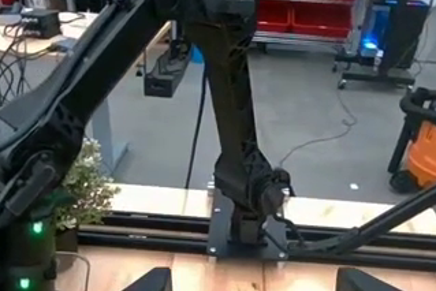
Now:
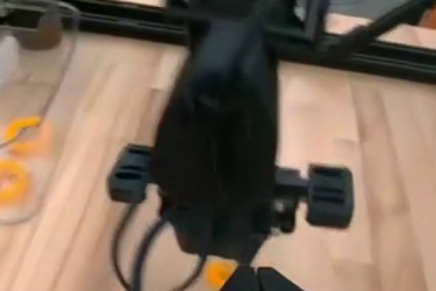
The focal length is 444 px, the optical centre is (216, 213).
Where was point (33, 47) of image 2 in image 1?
hidden
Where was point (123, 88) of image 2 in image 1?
out of view
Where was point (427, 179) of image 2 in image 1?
out of view
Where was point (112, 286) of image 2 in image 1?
out of view
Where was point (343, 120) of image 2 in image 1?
out of view
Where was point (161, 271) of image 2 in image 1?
out of view
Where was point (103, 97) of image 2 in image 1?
out of view
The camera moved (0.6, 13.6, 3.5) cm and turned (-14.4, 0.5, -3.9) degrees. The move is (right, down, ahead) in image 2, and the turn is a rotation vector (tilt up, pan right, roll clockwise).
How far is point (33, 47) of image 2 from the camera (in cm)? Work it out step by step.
In image 1: hidden, so can't triangulate
Estimated depth ≈ 62.1 cm
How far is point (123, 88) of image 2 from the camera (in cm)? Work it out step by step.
In image 1: out of view, so can't triangulate
Estimated depth ≈ 58.4 cm
